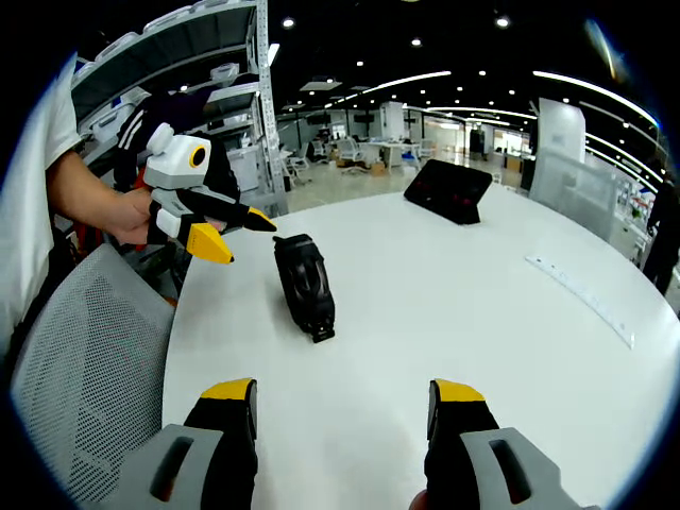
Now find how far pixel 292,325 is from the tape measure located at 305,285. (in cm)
Roughly 6.0 centimeters.
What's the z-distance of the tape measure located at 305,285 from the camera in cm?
About 21.3 centimeters.
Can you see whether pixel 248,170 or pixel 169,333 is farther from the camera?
Pixel 248,170 is more distant.
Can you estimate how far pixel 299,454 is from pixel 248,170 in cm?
They're about 123.3 centimeters apart.
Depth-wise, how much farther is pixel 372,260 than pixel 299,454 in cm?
Pixel 372,260 is 21.0 centimeters farther back.
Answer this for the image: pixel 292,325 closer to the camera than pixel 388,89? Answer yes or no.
yes
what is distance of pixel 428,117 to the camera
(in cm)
Maybe 440.2 centimeters.
